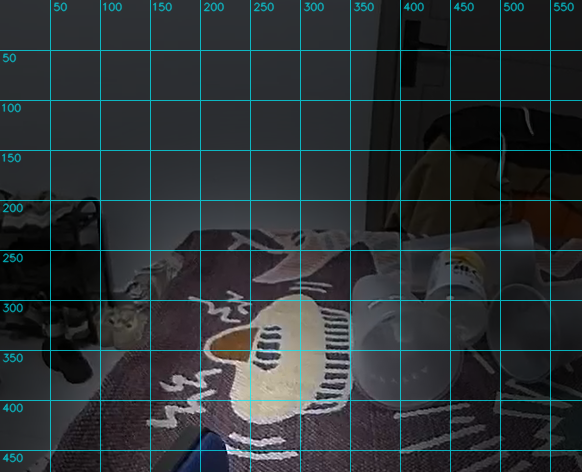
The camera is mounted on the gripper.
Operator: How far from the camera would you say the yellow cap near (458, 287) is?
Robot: Seen from the camera, the yellow cap near (458, 287) lies at a depth of 493 mm.
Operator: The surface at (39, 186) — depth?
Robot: The surface at (39, 186) sits 2047 mm from the camera.
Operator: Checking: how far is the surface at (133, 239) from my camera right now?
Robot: The range from the camera to the surface at (133, 239) is 2093 mm.
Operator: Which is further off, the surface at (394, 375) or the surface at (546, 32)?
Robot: Of the two, the surface at (394, 375) and the surface at (546, 32), the farther is the surface at (546, 32).
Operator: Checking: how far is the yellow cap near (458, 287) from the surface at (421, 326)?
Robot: Taking depth into account, the yellow cap near (458, 287) and the surface at (421, 326) are 115 mm apart.
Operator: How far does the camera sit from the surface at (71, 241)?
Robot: Measured from the camera, the surface at (71, 241) is 1897 mm away.
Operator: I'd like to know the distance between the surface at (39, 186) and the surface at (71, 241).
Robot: The surface at (71, 241) lies at a distance from the surface at (39, 186) of about 347 mm.
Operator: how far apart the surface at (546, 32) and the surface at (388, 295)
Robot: The surface at (388, 295) lies at a distance from the surface at (546, 32) of about 1713 mm.
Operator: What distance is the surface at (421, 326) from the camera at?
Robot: The scene depth at the surface at (421, 326) is 397 mm.
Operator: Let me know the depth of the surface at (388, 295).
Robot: The surface at (388, 295) appears at a camera distance of 454 mm.
